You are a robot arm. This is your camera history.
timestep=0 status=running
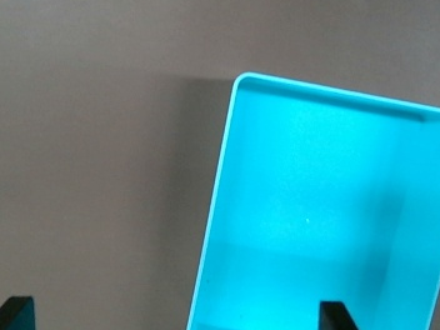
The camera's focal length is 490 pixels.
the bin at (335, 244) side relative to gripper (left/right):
Right
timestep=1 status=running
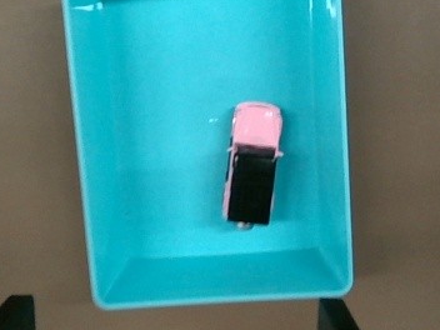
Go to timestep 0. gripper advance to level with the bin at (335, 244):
40 centimeters
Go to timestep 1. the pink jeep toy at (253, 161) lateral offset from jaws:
Right by 5 centimeters
